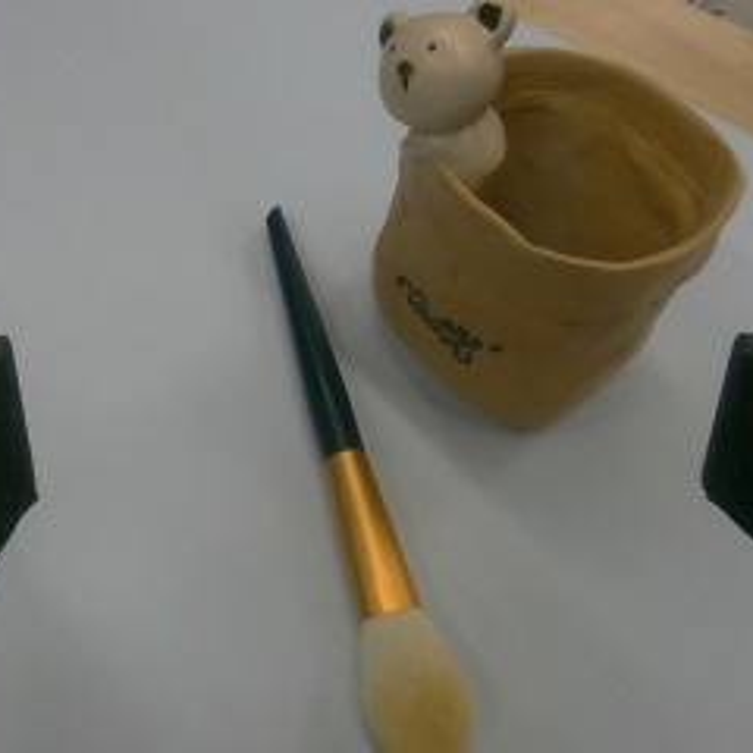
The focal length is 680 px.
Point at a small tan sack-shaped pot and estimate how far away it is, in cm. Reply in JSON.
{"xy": [534, 268], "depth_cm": 14.9}
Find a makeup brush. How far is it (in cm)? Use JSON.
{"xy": [418, 710], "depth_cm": 15.4}
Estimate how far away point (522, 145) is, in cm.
19.9
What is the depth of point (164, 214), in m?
0.261
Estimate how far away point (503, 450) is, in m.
0.203
